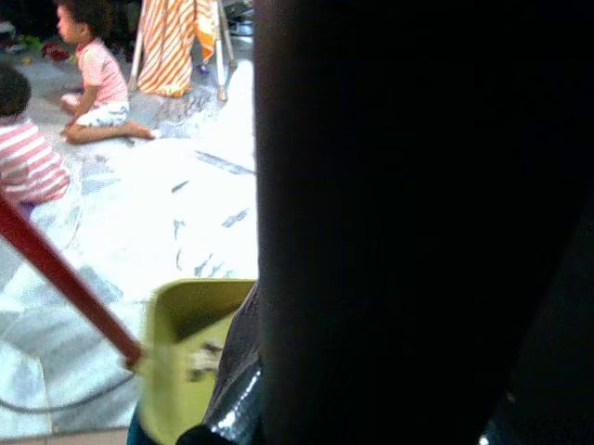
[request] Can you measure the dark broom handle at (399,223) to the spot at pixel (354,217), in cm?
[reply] 0.7cm
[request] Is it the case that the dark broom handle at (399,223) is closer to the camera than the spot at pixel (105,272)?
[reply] Yes
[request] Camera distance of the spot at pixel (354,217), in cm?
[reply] 6.2cm
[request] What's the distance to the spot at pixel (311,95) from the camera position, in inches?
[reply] 2.4in
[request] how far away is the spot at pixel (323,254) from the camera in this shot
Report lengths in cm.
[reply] 6.5cm
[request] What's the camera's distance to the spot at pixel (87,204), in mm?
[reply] 1327mm
